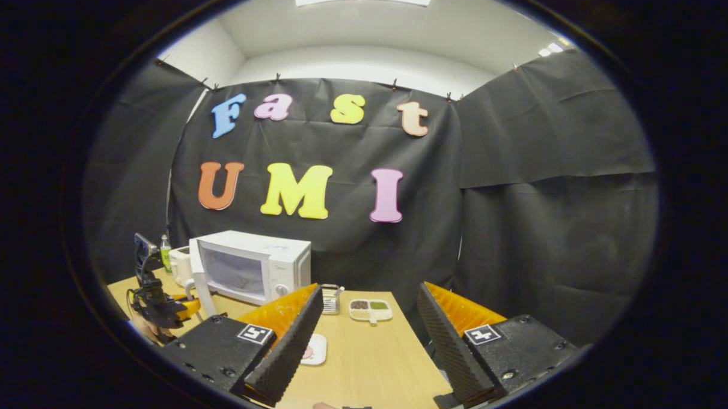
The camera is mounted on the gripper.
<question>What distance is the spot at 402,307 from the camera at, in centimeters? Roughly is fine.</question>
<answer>93 centimeters</answer>
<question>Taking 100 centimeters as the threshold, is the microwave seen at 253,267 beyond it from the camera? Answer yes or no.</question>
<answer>no</answer>
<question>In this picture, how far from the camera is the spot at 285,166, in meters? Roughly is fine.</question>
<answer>0.95 meters</answer>
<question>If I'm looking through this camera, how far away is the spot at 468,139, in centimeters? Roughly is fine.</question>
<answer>96 centimeters</answer>
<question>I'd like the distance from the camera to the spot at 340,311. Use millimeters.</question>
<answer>625 millimeters</answer>
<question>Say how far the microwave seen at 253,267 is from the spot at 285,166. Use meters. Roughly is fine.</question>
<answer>0.60 meters</answer>
